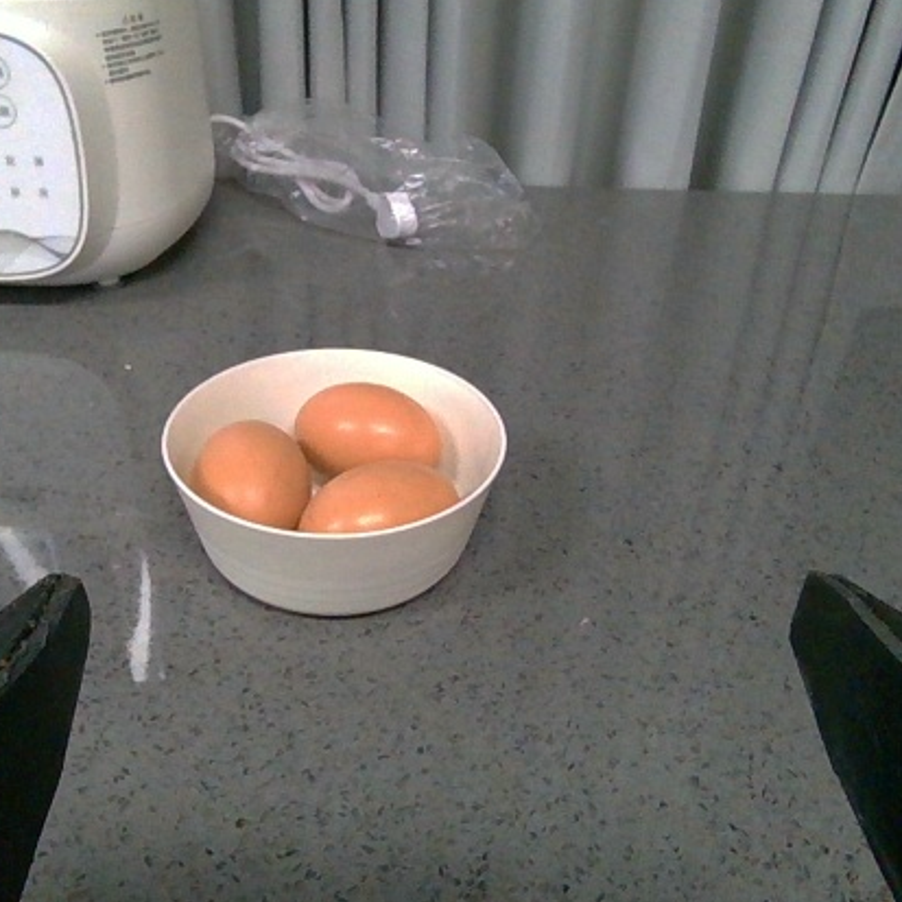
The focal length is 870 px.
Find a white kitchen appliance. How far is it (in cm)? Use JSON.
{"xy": [5, 88], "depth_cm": 42.3}
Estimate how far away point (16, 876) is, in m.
0.086
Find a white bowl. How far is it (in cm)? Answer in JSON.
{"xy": [287, 568], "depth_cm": 26.6}
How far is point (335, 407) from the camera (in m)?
0.328
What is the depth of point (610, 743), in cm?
24.6
